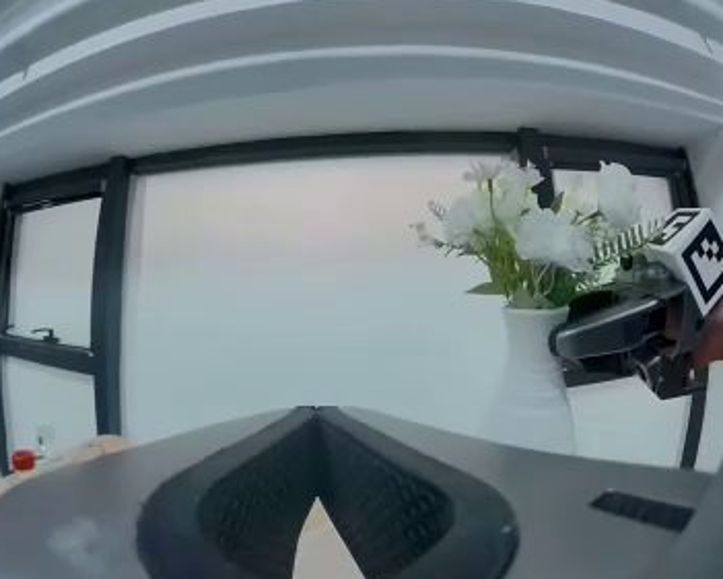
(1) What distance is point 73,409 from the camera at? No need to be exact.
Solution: Approximately 981 mm
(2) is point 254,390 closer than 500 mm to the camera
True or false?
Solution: False
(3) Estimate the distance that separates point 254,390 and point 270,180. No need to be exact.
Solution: Approximately 774 mm
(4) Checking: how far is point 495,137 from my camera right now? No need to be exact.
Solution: Approximately 1069 mm
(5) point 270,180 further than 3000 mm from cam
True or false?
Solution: False
